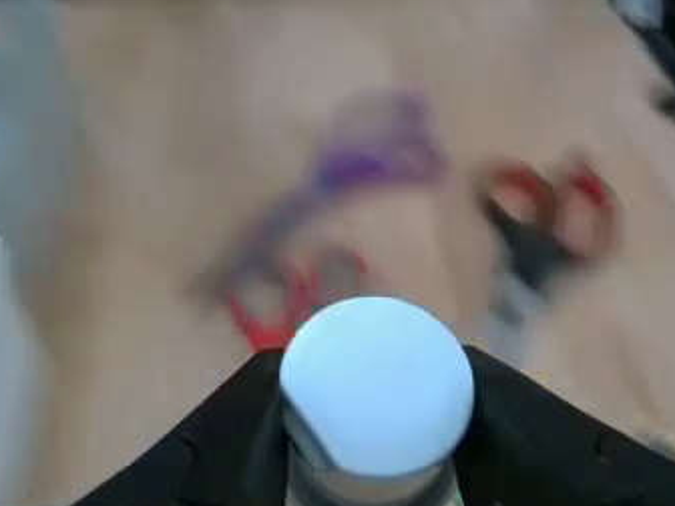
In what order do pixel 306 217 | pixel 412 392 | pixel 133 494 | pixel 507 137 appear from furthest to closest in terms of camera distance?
1. pixel 507 137
2. pixel 306 217
3. pixel 412 392
4. pixel 133 494

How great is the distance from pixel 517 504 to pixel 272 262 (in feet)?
0.922

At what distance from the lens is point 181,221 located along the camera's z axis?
37.3cm

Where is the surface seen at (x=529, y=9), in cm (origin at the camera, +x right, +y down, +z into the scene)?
(15.0, -19.2, 51.9)

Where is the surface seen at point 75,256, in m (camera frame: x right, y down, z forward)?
(-0.147, 0.002, 0.356)

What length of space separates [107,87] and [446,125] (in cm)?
23.9

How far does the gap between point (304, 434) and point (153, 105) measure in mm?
398

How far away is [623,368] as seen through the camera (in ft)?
1.028

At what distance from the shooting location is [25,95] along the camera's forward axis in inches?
17.50

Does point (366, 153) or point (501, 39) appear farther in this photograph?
point (501, 39)

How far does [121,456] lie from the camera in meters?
0.283

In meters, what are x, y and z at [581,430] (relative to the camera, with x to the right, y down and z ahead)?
(0.028, 0.020, 0.075)

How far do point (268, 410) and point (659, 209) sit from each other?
0.357 metres

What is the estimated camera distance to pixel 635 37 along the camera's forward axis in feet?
1.616

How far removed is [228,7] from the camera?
0.523 meters

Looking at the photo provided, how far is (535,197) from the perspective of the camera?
0.378 metres

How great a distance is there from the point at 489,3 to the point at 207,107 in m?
0.246

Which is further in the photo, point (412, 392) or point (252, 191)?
point (252, 191)

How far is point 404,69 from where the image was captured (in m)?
0.467

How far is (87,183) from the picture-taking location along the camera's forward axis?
1.287ft

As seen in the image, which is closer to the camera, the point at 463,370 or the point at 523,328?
the point at 463,370

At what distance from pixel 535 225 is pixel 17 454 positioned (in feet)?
0.928

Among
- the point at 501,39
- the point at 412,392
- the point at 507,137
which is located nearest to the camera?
the point at 412,392
